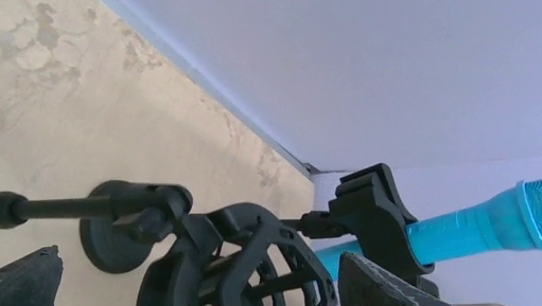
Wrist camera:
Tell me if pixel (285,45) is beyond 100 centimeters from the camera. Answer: no
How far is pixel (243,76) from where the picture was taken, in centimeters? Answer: 72.8
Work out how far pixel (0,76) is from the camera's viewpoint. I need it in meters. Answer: 0.417
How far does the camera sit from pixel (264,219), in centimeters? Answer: 22.8
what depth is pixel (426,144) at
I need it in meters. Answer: 0.886
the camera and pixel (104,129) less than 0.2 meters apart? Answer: no
